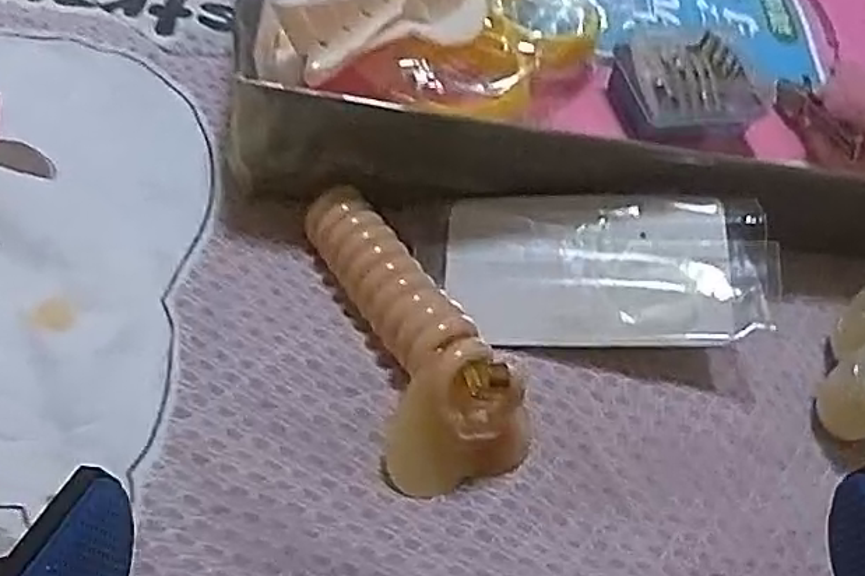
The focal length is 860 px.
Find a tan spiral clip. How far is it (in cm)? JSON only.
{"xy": [422, 354], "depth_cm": 18.0}
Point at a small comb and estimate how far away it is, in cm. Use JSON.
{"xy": [681, 81], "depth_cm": 25.9}
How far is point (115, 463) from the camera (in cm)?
16.2
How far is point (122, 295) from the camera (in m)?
0.19
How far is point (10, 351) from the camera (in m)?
0.17
